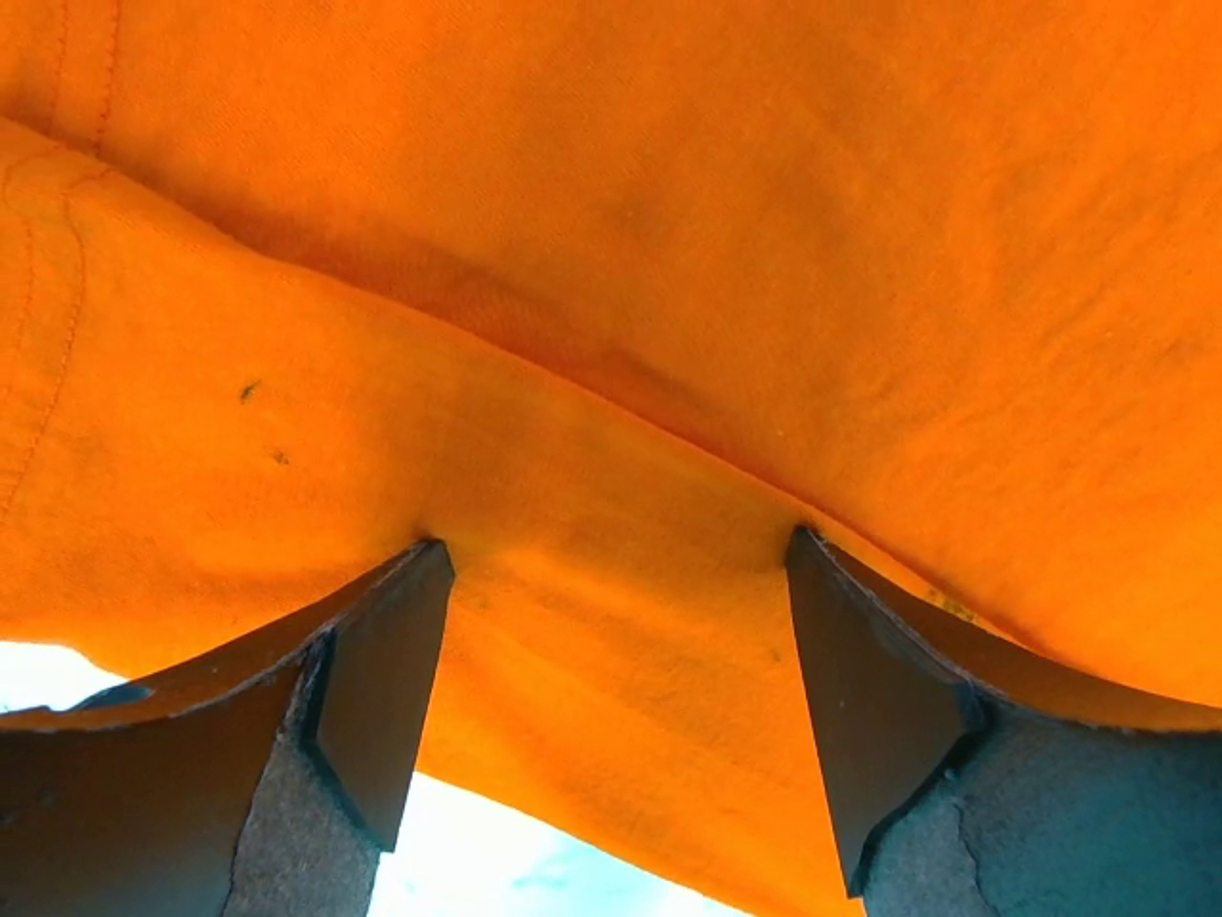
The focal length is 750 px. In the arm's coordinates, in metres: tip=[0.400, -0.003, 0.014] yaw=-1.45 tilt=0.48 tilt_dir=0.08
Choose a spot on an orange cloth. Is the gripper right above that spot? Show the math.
Orange cloth: pixel (596, 295)
Spot straight below the gripper: (613, 555)
Gap right in the image ≈ -0.002 m
Gap up in the image ≈ 0.052 m
Image right, in the arm's axes = (cos(yaw), sin(yaw)) = (cos(-1.45), sin(-1.45)) = (0.121, -0.993)
Image up, in the arm's axes = (-sin(yaw), cos(yaw)) = (0.993, 0.121)
Move = gap right * image right + gap up * image up = -0.002 * (0.121, -0.993) + 0.052 * (0.993, 0.121) = (0.051, 0.008) m
New position = tip + move = (0.400, -0.003) + (0.051, 0.008) = (0.451, 0.005) m
Length of the move = sqrt(0.051^2 + 0.008^2) = 0.052 m
Lined up (within 0.02 m)? 0.052 >= 0.02, so no
